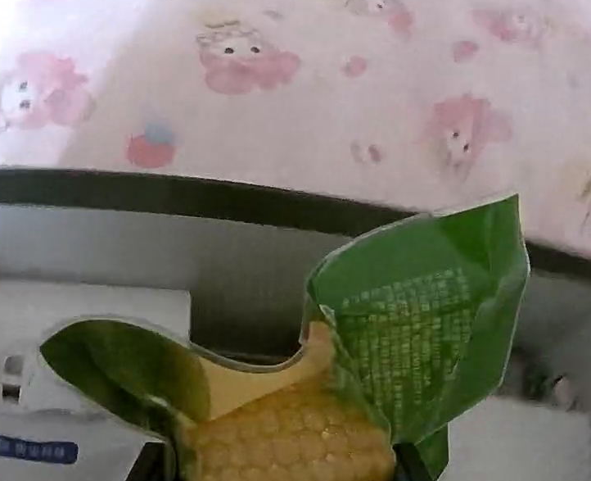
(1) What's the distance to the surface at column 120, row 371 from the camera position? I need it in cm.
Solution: 10.6
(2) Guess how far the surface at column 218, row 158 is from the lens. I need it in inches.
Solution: 11.4
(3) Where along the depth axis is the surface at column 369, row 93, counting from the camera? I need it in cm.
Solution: 37.6
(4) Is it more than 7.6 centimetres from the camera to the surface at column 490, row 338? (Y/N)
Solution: Y.
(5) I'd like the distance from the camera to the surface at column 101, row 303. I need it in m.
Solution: 0.163
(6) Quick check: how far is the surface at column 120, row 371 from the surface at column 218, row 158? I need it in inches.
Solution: 7.9
